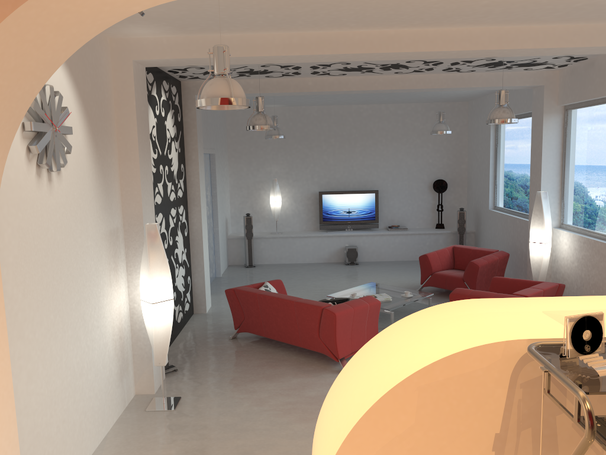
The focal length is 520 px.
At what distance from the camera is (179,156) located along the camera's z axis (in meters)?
7.48

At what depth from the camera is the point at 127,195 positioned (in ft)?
16.7

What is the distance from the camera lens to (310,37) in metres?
4.89

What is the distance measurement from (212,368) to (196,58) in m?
3.36

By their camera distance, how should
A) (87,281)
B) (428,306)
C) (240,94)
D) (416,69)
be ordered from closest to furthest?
(240,94) → (87,281) → (416,69) → (428,306)

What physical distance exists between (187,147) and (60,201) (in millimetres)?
4090

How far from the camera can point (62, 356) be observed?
3815 mm

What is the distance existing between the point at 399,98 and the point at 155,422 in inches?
319

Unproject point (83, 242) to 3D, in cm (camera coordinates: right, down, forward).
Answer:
(-177, 12, 421)

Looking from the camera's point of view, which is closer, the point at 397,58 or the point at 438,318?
the point at 438,318

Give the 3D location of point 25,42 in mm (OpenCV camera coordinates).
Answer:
(-952, -634, 1798)

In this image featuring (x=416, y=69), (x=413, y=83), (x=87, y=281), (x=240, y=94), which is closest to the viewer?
(x=240, y=94)

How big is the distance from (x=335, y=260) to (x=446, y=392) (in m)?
10.0

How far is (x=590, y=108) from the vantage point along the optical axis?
7.04m

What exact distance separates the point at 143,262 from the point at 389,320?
153 inches

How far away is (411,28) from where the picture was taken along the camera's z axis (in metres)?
4.84

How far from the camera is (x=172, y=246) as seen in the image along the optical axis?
6971mm

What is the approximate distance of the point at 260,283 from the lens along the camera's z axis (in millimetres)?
7012

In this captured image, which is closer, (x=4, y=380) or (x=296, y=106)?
(x=4, y=380)

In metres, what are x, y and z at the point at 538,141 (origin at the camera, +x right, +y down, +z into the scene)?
(3.54, -1.29, 7.88)

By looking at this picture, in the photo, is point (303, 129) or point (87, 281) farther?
point (303, 129)

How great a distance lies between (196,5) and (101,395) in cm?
329

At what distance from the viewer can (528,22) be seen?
471 cm
